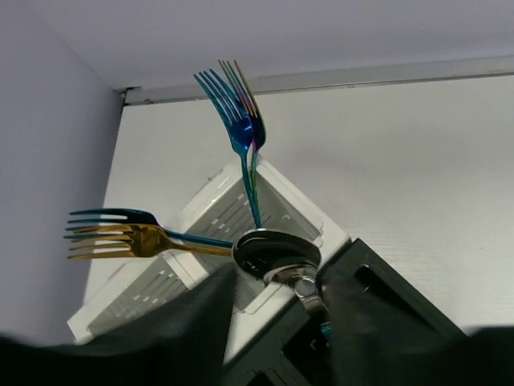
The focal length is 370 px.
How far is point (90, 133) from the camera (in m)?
0.472
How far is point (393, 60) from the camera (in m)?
0.418
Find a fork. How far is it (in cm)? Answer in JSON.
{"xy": [137, 240], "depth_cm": 23.6}
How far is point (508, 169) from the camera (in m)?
0.355
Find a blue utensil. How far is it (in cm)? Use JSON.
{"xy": [127, 215], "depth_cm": 24.0}
